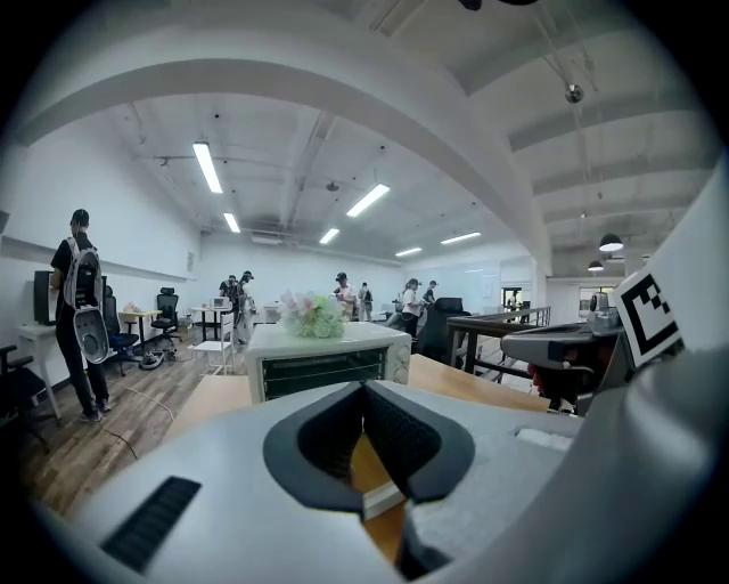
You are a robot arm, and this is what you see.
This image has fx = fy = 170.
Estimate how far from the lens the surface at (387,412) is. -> 0.08m
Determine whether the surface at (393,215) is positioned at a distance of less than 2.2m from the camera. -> no
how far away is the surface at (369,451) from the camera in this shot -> 0.33m
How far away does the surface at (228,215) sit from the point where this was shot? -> 3.05m
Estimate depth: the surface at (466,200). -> 3.54m
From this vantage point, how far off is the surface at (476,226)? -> 4.27m
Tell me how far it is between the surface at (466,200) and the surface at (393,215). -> 1.92m
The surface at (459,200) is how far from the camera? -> 3.58m
